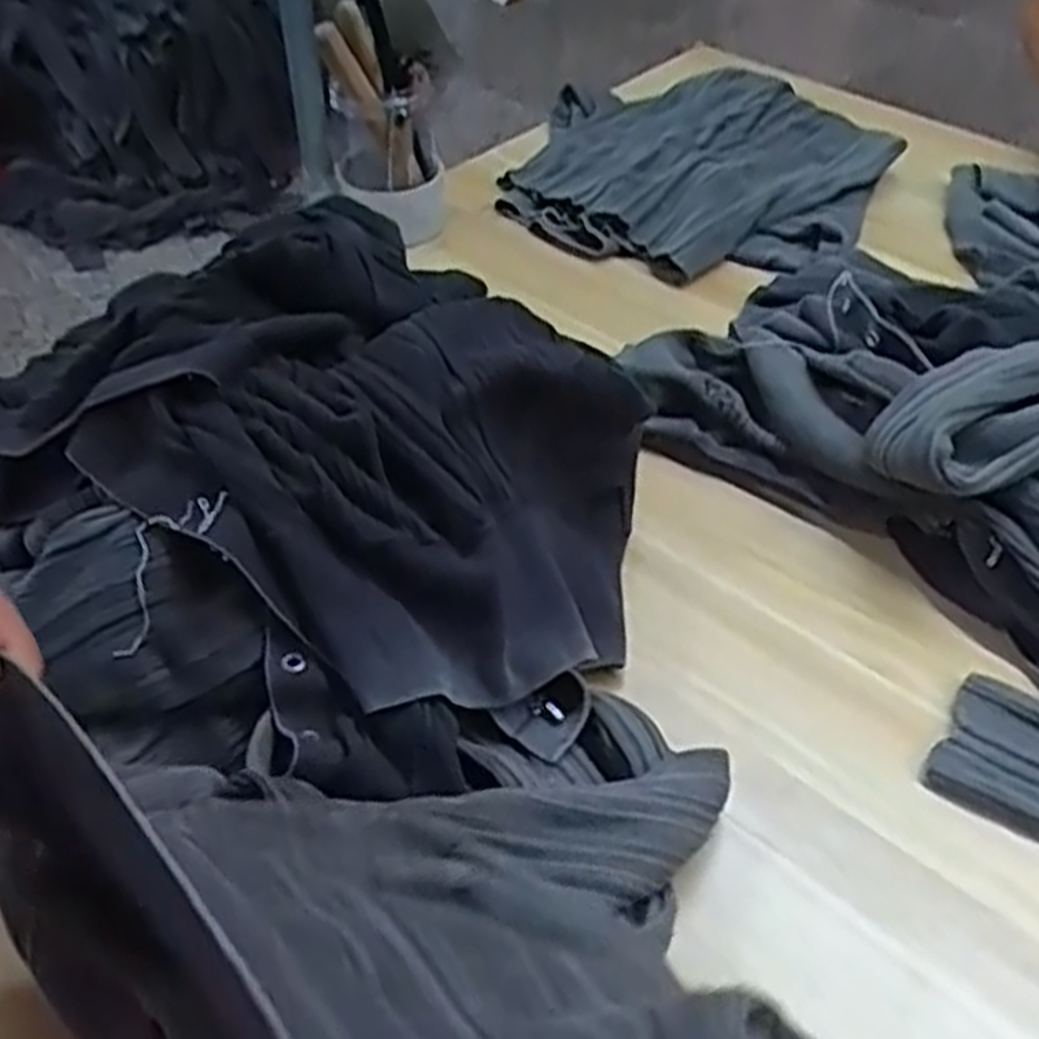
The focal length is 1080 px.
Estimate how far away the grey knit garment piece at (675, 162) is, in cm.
90.9
